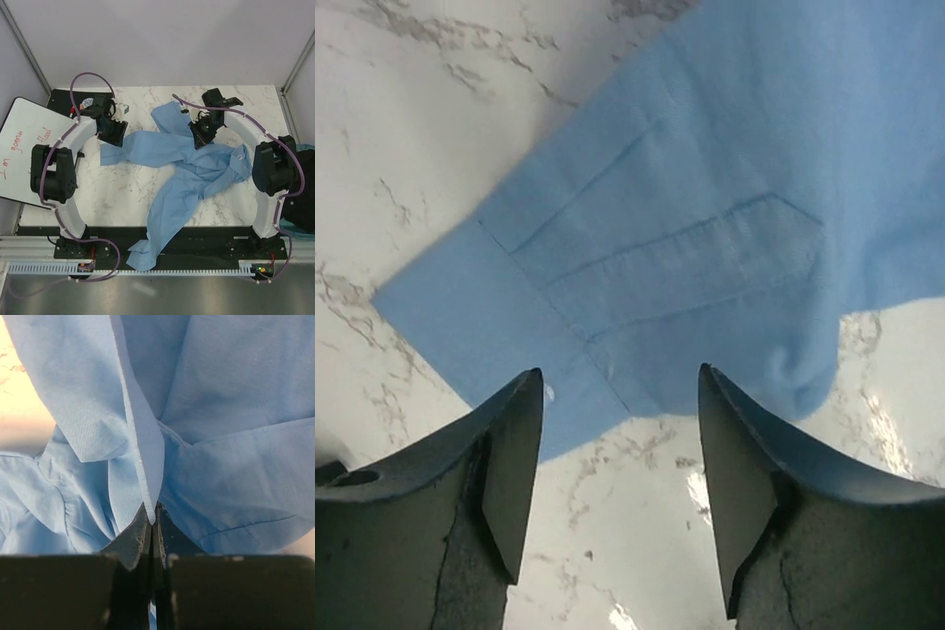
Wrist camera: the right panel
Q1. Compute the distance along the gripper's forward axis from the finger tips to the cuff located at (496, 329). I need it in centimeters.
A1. About 5.3 cm, forward only.

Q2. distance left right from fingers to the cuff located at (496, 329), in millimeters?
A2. Looks like 52 mm to the left.

